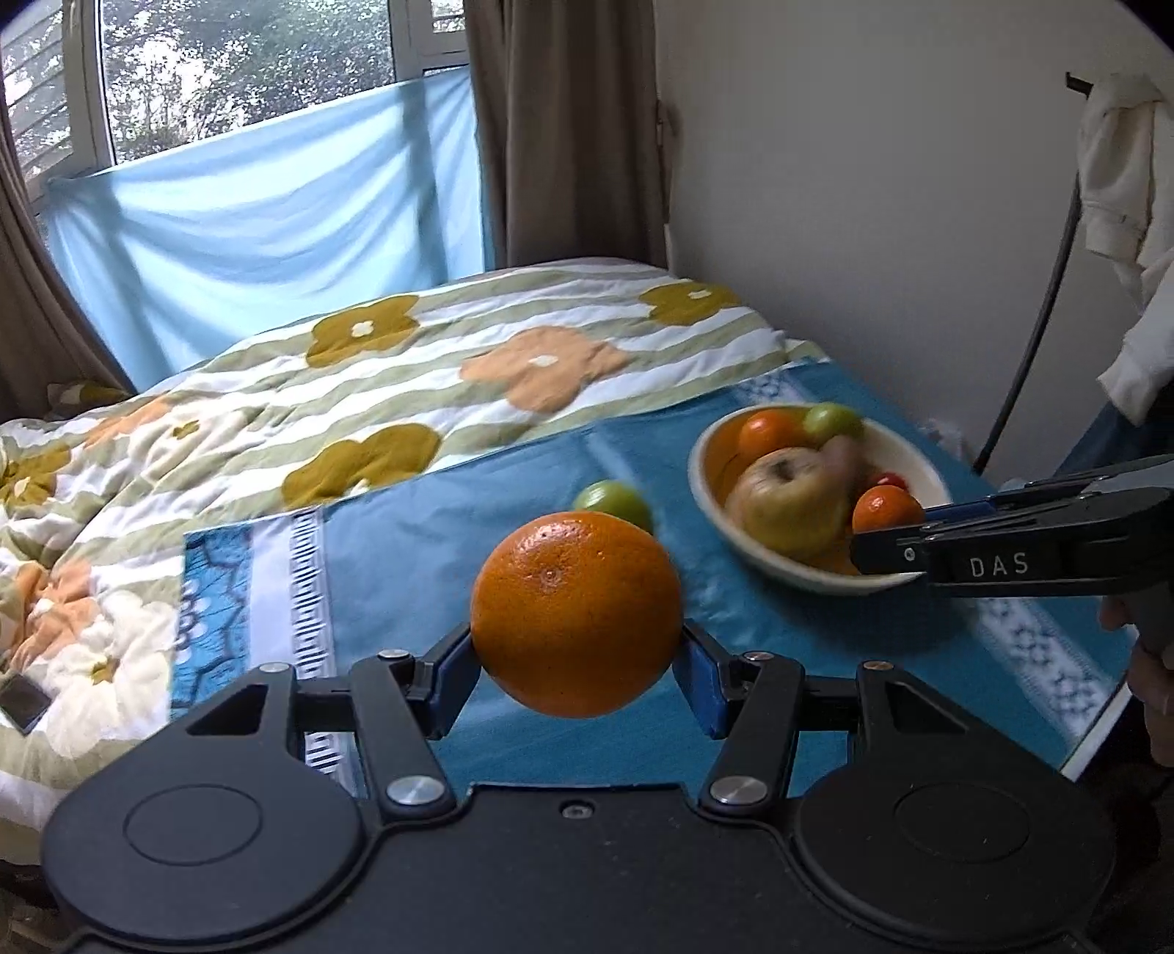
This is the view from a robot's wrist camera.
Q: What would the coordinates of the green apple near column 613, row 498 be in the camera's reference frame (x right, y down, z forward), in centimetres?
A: (2.2, -0.6, 34.5)
